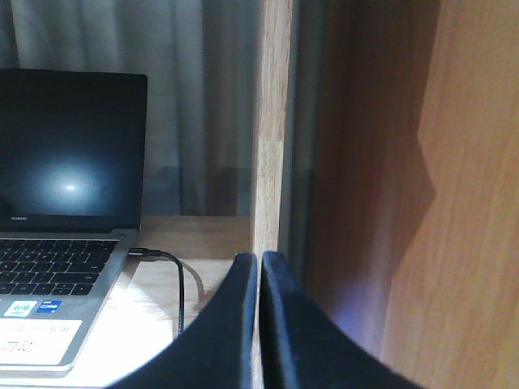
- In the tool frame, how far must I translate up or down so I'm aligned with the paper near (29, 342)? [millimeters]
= down 177
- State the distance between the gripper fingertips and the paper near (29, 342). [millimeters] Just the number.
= 309
